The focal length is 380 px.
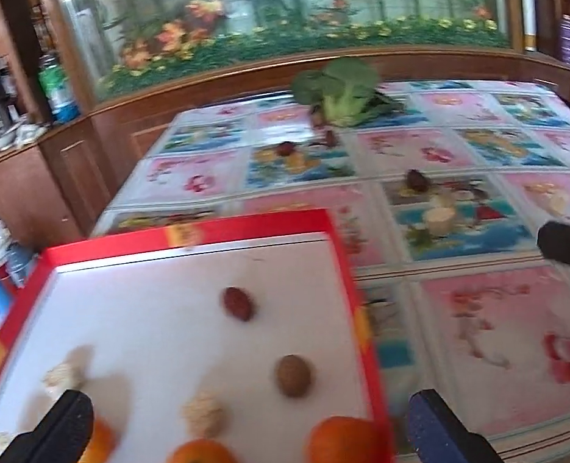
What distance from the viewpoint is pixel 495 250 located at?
276 mm

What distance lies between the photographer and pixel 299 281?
0.271 metres

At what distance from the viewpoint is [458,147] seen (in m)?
0.439

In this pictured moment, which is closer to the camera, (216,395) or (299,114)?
(216,395)

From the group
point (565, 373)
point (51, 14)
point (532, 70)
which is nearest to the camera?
point (565, 373)

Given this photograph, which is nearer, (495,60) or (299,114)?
(299,114)

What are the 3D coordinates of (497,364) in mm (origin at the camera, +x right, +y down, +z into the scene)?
(131, 74, 191)

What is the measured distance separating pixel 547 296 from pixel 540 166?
237 millimetres

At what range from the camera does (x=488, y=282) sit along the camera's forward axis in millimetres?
248

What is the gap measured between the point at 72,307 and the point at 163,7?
1.323m

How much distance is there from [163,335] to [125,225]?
0.179 m

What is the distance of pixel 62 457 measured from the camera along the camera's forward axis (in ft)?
0.226

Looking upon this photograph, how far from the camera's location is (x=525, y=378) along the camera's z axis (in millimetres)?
179

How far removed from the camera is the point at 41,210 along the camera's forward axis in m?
1.366

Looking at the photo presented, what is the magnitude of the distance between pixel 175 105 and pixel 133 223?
108.9 centimetres

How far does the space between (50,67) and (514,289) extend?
1560 mm

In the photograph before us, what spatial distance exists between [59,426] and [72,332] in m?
0.208

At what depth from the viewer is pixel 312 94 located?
0.524 m

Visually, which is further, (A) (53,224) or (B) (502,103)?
(A) (53,224)

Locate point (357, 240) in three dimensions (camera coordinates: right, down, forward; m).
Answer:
(0.061, 0.006, 0.310)

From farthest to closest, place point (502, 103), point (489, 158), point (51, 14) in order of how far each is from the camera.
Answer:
point (51, 14) > point (502, 103) > point (489, 158)

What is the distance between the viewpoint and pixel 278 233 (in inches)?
12.22

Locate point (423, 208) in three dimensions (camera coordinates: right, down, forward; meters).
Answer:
(0.130, -0.024, 0.335)
